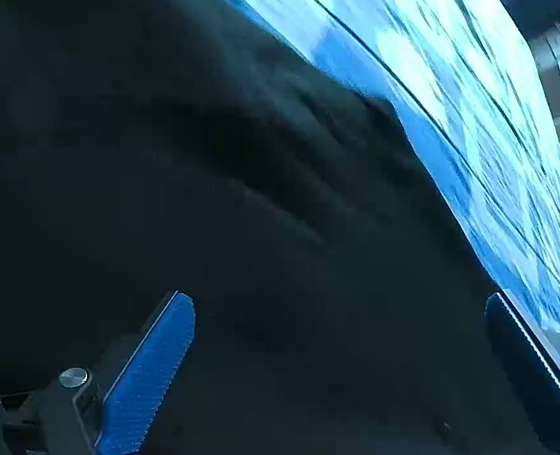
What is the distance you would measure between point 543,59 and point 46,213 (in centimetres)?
341.6

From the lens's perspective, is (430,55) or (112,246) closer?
(112,246)

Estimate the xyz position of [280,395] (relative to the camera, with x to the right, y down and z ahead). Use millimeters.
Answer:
(-2, 76, 169)

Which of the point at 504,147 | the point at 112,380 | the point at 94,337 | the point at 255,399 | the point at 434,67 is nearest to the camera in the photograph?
the point at 112,380

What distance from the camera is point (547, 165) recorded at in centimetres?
80.2

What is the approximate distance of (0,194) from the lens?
11.2 cm

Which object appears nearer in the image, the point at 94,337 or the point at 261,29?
the point at 94,337

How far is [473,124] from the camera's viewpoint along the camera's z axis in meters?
0.473

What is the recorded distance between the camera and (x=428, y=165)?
0.341m

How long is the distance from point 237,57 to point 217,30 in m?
0.017

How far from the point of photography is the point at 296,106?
203mm

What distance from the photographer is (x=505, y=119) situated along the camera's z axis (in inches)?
24.37

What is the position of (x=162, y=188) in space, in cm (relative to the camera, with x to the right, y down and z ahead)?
(-4.8, -1.5, 15.5)

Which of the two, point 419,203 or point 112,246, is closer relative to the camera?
point 112,246

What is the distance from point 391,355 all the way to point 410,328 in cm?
2.8

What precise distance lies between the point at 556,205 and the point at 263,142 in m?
0.836

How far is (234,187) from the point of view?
17.8cm

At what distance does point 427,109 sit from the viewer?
379mm

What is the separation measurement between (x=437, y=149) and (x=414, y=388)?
23.8 centimetres

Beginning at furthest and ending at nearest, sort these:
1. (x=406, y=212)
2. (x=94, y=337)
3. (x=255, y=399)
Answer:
(x=406, y=212) > (x=255, y=399) > (x=94, y=337)

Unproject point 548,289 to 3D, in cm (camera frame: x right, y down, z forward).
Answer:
(42.3, 11.2, 52.4)

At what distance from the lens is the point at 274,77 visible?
0.197m

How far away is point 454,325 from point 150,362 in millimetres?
254
